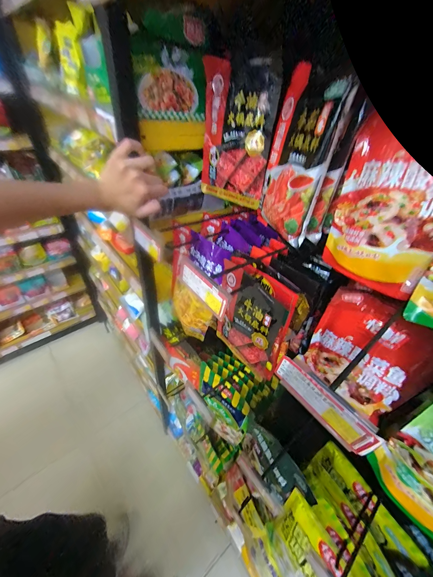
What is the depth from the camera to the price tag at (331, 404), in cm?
21.7
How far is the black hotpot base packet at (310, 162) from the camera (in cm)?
35.3
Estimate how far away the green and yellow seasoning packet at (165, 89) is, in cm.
41.3
